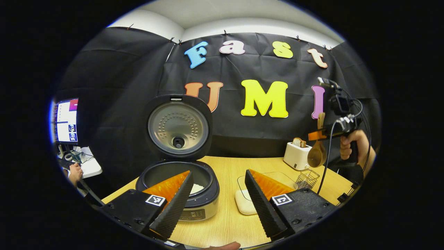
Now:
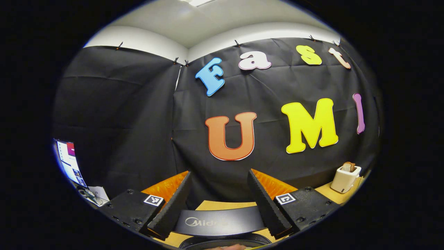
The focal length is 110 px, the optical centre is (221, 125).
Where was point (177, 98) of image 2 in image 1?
[166, 68]
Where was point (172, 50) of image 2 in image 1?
[171, 30]
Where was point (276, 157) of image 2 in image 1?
[233, 117]
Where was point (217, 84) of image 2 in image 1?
[199, 60]
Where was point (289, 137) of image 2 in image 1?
[244, 103]
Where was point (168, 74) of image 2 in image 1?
[163, 49]
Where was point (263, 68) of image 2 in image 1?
[237, 54]
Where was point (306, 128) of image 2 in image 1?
[258, 99]
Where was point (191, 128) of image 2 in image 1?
[173, 90]
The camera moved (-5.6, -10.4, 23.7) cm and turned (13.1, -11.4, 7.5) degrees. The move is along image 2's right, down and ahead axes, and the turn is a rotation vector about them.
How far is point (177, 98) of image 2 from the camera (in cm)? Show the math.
Same point in image 1: (166, 68)
Lens distortion: too large to triangulate
Depth ≈ 75.7 cm
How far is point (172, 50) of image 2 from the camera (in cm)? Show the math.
Same point in image 1: (171, 30)
Lens distortion: too large to triangulate
Depth ≈ 85.4 cm
